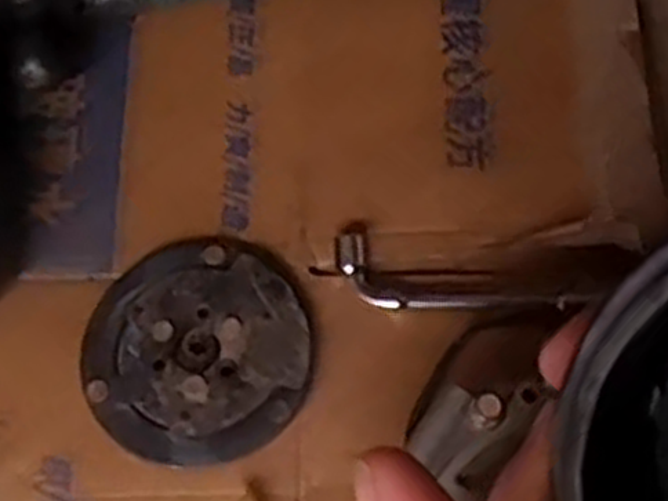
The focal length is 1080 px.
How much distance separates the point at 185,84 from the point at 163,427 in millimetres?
174

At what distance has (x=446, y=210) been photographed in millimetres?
507

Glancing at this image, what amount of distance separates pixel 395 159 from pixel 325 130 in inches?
1.48

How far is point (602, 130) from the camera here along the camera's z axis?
0.521m

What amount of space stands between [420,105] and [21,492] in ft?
0.844

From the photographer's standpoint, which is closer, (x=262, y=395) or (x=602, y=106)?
(x=262, y=395)

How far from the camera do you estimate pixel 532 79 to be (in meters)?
0.531

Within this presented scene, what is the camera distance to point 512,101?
52.7 centimetres

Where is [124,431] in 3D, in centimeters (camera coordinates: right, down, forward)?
(-9.0, 7.8, 46.9)

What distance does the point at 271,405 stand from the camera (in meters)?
0.467

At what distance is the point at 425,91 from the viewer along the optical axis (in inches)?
20.95

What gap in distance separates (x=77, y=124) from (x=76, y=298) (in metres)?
0.090

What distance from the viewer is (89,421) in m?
0.481

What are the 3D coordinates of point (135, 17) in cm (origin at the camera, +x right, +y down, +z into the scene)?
(-10.0, -11.8, 54.9)

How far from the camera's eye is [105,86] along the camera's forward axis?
21.29 inches

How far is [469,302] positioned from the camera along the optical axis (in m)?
0.487

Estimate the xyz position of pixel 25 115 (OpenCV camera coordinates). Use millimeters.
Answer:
(-151, -66, 534)

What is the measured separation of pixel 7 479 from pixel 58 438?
2.7 centimetres

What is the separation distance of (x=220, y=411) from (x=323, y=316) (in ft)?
0.214
